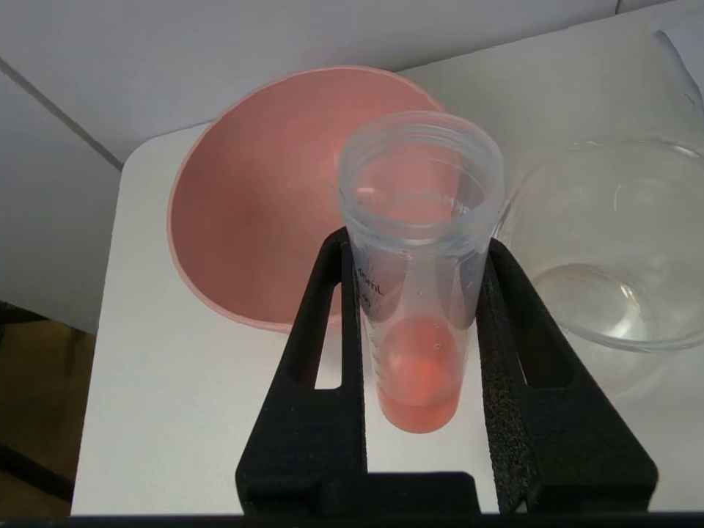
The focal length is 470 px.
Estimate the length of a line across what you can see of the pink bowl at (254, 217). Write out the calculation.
Physical size ≈ 14.5 cm
Edges: (199, 297), (360, 67)
Size in the image = √((360 − 199)² + (297 − 67)²) = 281 px
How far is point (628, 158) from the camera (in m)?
0.173
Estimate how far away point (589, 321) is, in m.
0.247
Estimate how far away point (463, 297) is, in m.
0.110
